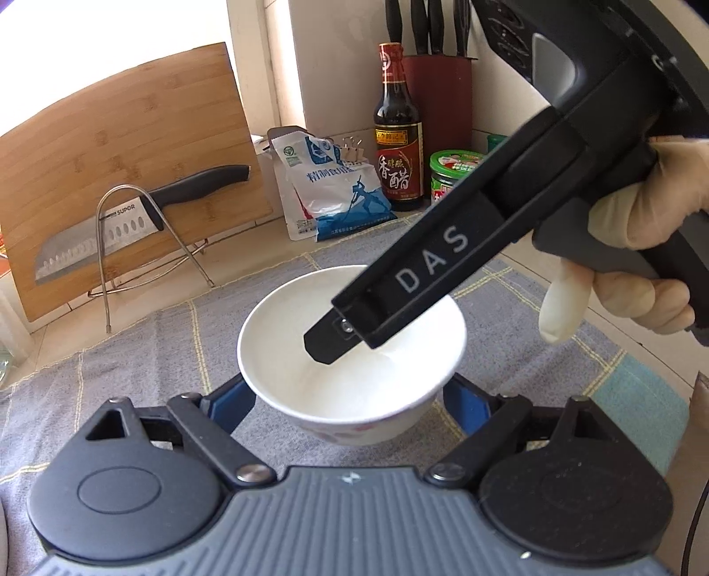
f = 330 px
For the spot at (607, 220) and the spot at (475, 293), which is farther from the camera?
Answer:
The spot at (475, 293)
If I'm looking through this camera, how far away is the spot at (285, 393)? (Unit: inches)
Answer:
About 6.0 inches
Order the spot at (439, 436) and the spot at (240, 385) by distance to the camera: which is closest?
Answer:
The spot at (240, 385)
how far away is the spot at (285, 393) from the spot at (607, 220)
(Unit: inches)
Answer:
About 6.0 inches
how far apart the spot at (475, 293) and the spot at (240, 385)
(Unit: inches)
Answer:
About 9.8 inches
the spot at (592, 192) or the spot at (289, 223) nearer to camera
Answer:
The spot at (592, 192)
